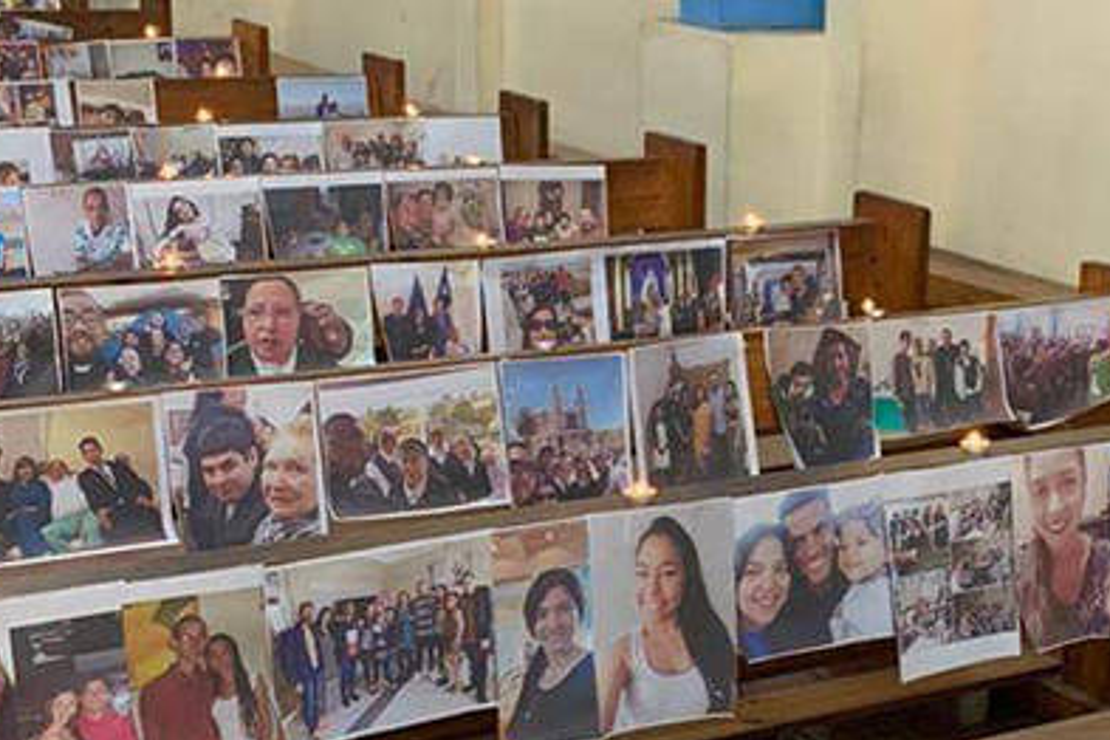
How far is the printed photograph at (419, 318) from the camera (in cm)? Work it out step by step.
Edges: (372, 310), (482, 310)
Actual size ~ 28.2 cm
Size in the image = 482 - 372 = 110 px
Focal length ~ 2330 px
Distance = focal length * actual size / size in the image = 2330 * 28.2 / 110 = 597.3 cm
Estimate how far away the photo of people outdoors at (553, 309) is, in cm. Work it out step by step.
Edges: (483, 302), (606, 302)
Actual size ~ 32.5 cm
Size in the image = 606 - 483 = 123 px
Distance = focal length * actual size / size in the image = 2330 * 32.5 / 123 = 615.7 cm
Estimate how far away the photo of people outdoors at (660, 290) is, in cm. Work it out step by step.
Edges: (608, 289), (726, 289)
Actual size ~ 32.2 cm
Size in the image = 726 - 608 = 118 px
Distance = focal length * actual size / size in the image = 2330 * 32.2 / 118 = 635.8 cm
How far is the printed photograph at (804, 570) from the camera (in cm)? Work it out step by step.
Edges: (814, 486), (814, 650)
Actual size ~ 30.2 cm
Size in the image = 650 - 486 = 164 px
Distance = focal length * actual size / size in the image = 2330 * 30.2 / 164 = 429.1 cm
